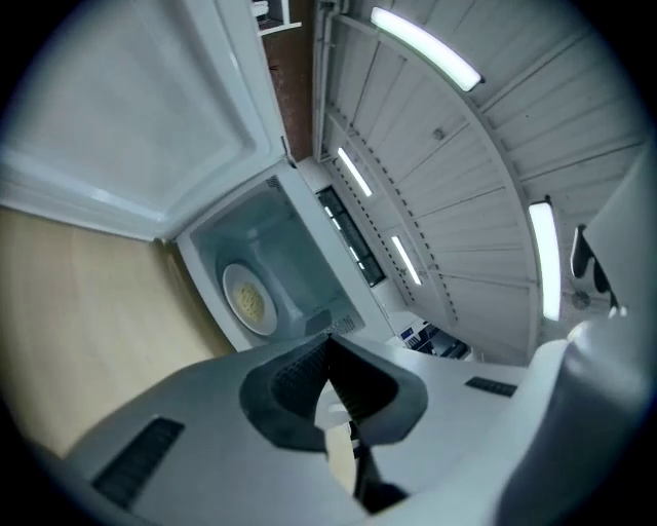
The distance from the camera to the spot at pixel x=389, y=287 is 16.0 ft.
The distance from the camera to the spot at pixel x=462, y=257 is 7.0 ft.
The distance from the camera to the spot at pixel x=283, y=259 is 1.5 ft.
